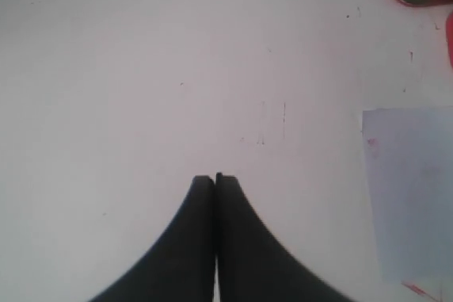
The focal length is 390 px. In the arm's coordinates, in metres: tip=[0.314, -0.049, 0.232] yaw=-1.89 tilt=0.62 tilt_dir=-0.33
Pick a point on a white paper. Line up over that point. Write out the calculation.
White paper: pixel (415, 190)
Where the gripper would land: (208, 205)
Offset right in the picture: about 0.176 m
Offset up in the picture: about 0.014 m
Picture right, in the arm's axes = (cos(yaw), sin(yaw)) = (cos(-1.89), sin(-1.89)) = (-0.314, -0.949)
Picture up, in the arm's axes = (-sin(yaw), cos(yaw)) = (0.949, -0.314)
Move = offset right * picture right + offset up * picture up = 0.176 * (-0.314, -0.949) + 0.014 * (0.949, -0.314) = (-0.042, -0.171) m
Target = tip + move = (0.314, -0.049) + (-0.042, -0.171) = (0.272, -0.220) m
Length of the move = sqrt((-0.042)^2 + (-0.171)^2) = 0.176 m
Already lined up (within 0.02 m)? 0.176 >= 0.02, so no
